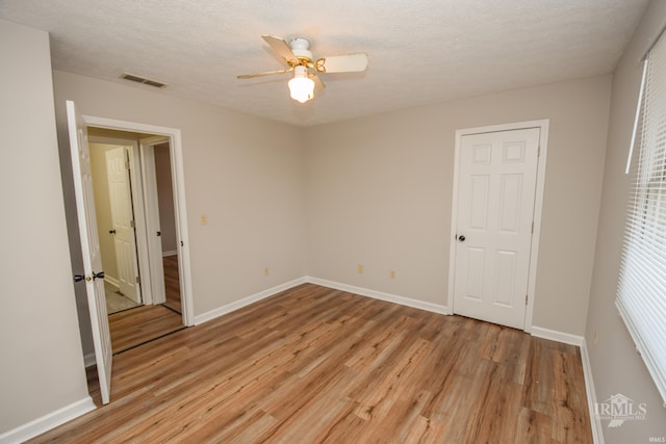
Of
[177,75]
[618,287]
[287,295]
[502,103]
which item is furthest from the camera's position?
[287,295]

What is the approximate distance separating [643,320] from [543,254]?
1.87 metres

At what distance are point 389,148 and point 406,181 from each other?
486 mm

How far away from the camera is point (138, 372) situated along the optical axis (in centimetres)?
249

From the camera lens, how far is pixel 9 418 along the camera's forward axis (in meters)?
1.79

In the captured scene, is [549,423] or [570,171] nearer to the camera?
[549,423]

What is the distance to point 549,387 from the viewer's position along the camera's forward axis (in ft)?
7.42

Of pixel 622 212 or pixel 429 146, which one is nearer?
pixel 622 212

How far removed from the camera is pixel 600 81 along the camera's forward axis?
2.56 m

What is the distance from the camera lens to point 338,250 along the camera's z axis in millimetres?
4484

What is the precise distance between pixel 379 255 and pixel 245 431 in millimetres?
2644

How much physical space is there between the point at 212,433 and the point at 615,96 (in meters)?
3.86

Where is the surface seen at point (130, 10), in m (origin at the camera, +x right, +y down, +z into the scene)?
(-1.10, -1.15, 1.60)

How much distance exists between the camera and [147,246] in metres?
3.88

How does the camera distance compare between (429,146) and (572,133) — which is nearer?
(572,133)

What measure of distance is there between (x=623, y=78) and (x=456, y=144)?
4.60ft

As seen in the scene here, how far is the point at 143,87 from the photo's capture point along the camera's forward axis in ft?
9.06

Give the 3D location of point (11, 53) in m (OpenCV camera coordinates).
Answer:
(-1.87, -0.98, 1.72)

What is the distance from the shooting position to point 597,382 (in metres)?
2.04

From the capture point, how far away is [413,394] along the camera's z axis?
7.25 ft

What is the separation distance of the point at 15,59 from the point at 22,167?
627 mm

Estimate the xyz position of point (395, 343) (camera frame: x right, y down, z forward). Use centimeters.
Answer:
(63, 121, 294)

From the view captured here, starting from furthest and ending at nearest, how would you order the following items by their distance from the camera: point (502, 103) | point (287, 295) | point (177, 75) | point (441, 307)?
point (287, 295)
point (441, 307)
point (502, 103)
point (177, 75)
